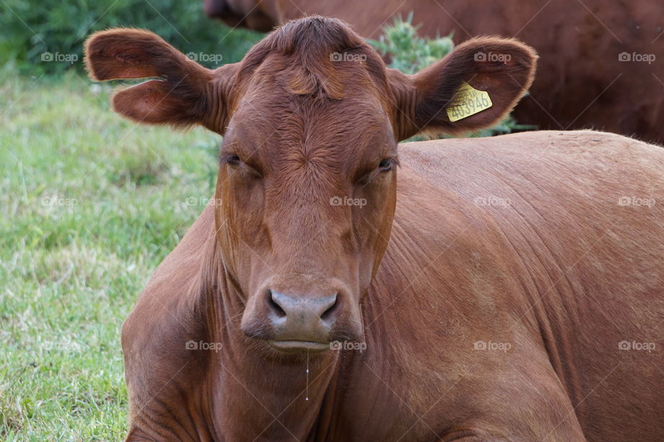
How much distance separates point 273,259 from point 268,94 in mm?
682

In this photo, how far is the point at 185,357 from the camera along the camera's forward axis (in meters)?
7.75

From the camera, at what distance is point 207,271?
790 cm

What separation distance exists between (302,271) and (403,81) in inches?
65.1

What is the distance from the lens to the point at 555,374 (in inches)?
323

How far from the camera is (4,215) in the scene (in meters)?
14.7

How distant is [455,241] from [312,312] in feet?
8.23

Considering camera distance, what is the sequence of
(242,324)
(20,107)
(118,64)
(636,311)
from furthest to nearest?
(20,107)
(636,311)
(118,64)
(242,324)

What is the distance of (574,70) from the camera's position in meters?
15.6

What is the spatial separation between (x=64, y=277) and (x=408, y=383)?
18.3 ft

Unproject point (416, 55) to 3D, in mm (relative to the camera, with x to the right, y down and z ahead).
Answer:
(591, -1156, 13888)

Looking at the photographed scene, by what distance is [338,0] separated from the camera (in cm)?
1796

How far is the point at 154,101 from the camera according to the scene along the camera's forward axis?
763 cm

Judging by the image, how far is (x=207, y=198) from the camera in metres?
15.7

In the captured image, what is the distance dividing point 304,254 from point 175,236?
793 cm

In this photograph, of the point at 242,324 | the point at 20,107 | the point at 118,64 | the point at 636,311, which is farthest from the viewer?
the point at 20,107

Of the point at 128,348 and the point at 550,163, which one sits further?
the point at 550,163

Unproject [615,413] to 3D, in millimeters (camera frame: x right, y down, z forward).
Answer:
(1280, 871, 9008)

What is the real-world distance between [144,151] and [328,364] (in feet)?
34.0

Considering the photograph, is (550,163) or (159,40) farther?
(550,163)

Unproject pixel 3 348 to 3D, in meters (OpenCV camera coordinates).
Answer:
(-1.78, 0.69, 10.82)

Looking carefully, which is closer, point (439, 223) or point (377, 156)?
point (377, 156)

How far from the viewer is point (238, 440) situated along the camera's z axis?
7514 mm
